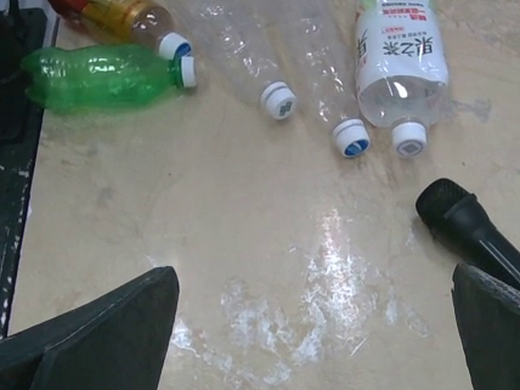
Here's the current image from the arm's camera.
[request] Going left to right through the image, is the cap @ column 350, row 134 the first of the cap @ column 350, row 134 and the black mic you would count?
[reply] Yes
[request] Which way, right or left in the image, would the black mic be shoved if the cap @ column 350, row 134 were pushed straight into it?
[reply] Right
[request] Which would more easily pass through a narrow gap, the bottle @ column 401, row 63 or the cap @ column 350, row 134?
[reply] The cap
[request] If something struck the bottle @ column 401, row 63 on its left as seen in the photo, would the bottle @ column 401, row 63 move toward the edge or the middle of the frame?
[reply] The edge
